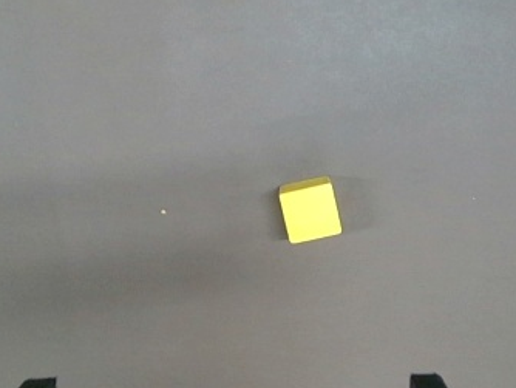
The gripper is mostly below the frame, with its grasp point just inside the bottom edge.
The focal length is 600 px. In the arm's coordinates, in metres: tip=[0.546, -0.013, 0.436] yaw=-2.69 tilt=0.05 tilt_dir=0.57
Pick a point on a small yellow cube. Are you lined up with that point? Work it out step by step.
Small yellow cube: pixel (309, 206)
Spot straight below the gripper: (282, 175)
Offset right in the picture: about 0.026 m
Offset up in the picture: about -0.022 m
Picture right, in the arm's axes = (cos(yaw), sin(yaw)) = (cos(-2.69), sin(-2.69)) = (-0.900, -0.436)
Picture up, in the arm's axes = (-sin(yaw), cos(yaw)) = (0.436, -0.900)
Move = offset right * picture right + offset up * picture up = 0.026 * (-0.900, -0.436) + (-0.022) * (0.436, -0.900) = (-0.033, 0.008) m
Goal = tip + move = (0.546, -0.013) + (-0.033, 0.008) = (0.513, -0.005) m
Distance to move = sqrt((-0.033)^2 + 0.008^2) = 0.034 m
Lined up (within 0.02 m)? 0.034 >= 0.02, so no
